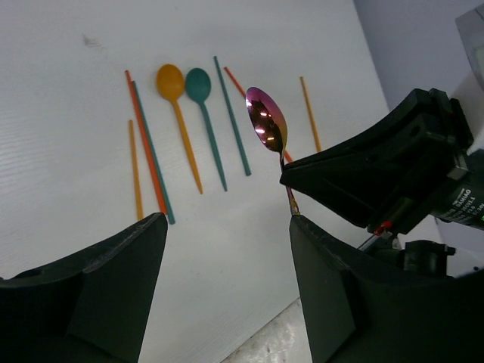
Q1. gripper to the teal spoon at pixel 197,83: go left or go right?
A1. Left

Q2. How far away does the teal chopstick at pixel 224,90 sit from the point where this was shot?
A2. 44.7 cm

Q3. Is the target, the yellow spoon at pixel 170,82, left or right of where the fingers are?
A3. Left

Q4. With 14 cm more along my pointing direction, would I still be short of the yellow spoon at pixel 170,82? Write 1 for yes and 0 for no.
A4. 1

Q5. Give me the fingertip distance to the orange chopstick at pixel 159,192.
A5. 23.9 cm

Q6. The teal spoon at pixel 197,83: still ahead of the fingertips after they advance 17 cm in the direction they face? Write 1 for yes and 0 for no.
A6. 1

